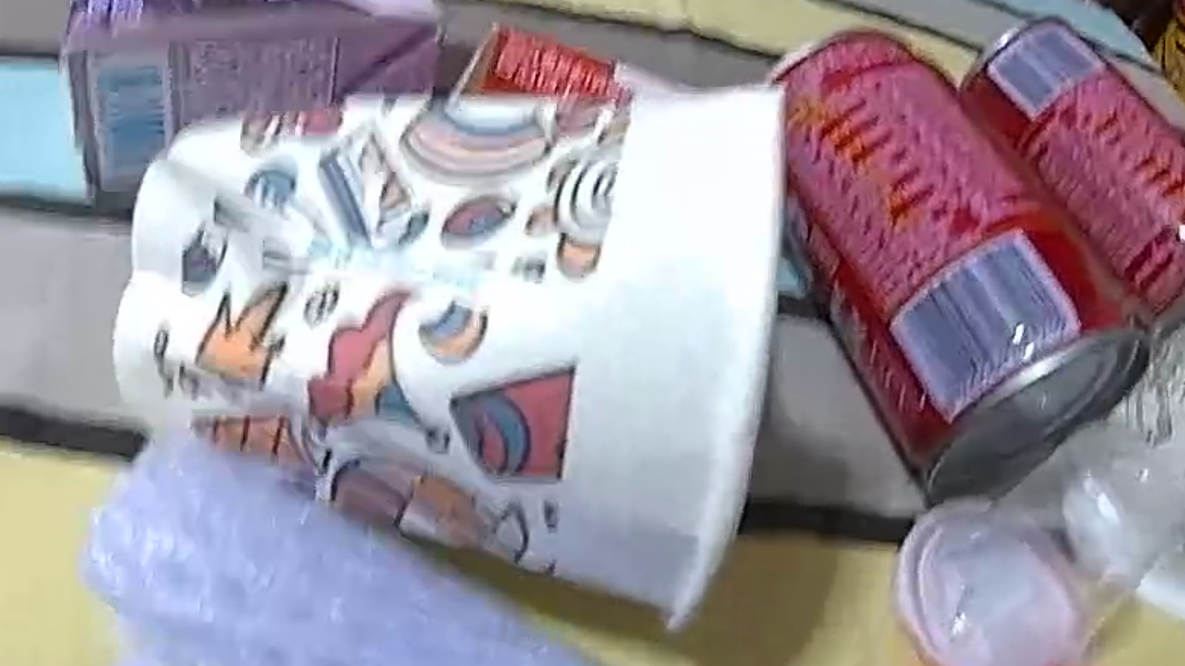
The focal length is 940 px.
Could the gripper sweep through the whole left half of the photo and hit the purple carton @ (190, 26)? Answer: yes
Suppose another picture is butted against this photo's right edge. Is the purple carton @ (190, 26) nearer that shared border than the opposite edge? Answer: no
